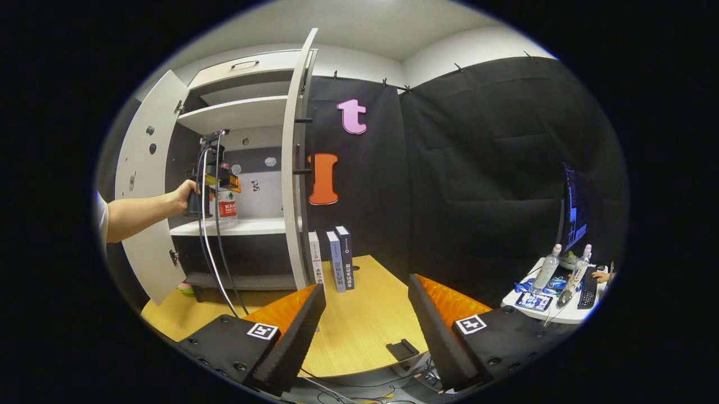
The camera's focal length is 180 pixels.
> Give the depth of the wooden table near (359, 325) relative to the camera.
19.7 inches
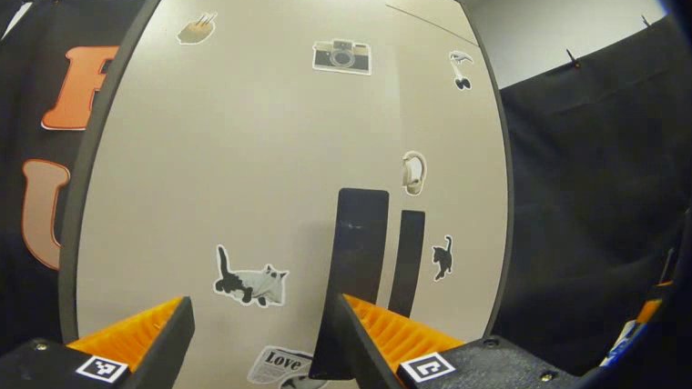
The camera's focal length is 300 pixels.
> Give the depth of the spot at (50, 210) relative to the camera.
16.5 inches
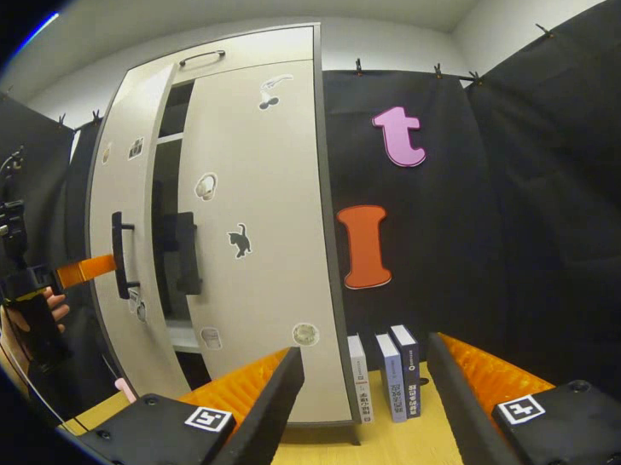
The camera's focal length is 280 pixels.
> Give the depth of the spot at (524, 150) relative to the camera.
28.2 inches
